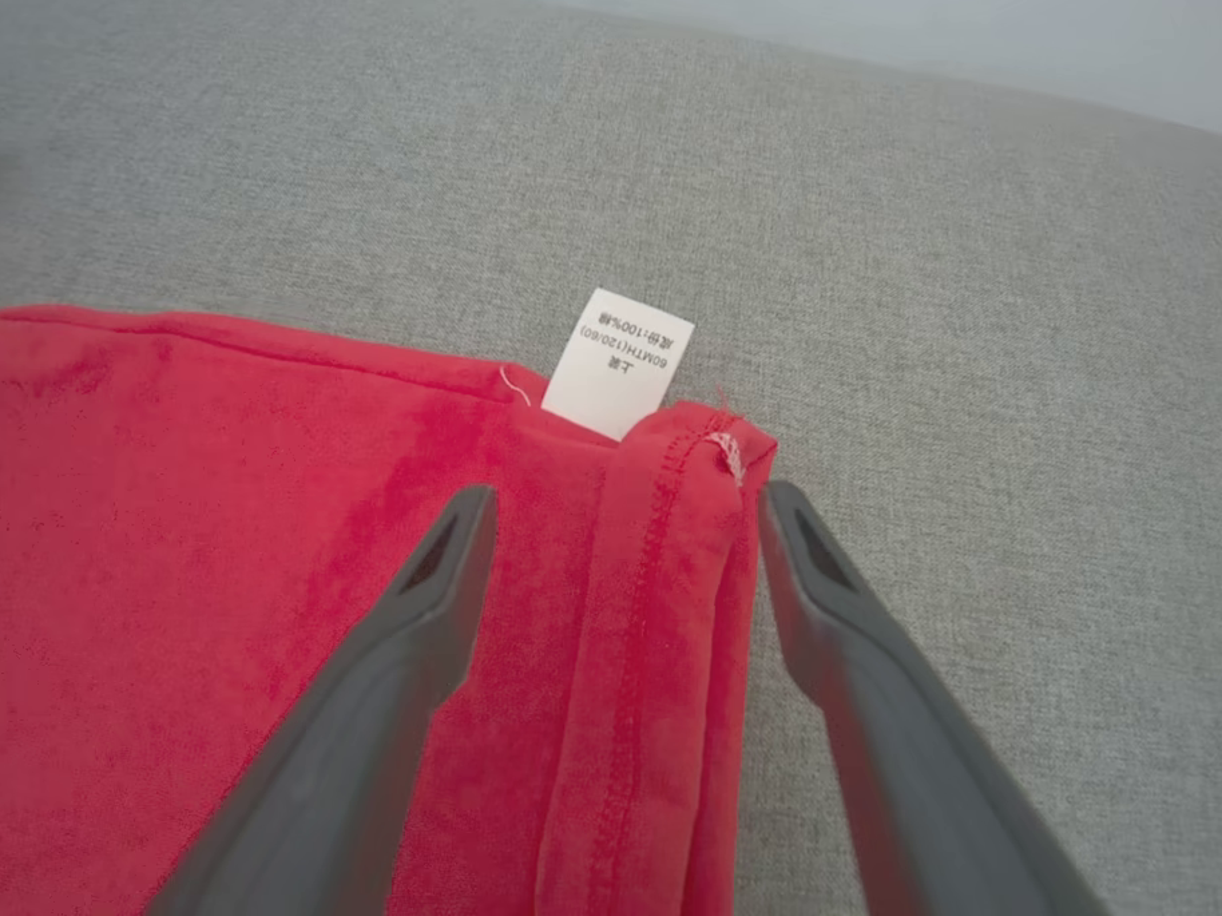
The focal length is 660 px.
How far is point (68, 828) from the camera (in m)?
0.118
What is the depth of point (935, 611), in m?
0.156
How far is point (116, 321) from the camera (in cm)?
15.8
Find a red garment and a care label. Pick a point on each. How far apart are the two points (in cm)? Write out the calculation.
Red garment: at (122, 496), depth ~ 14.4 cm
Care label: at (622, 396), depth ~ 15.8 cm
Difference across the image ~ 11.4 cm
Depth difference = 15.8 - 14.4 = 1.4 cm
Total distance = sqrt(difference across the image**2 + depth difference**2) = sqrt(11.4**2 + 1.4**2) = 11.5 cm
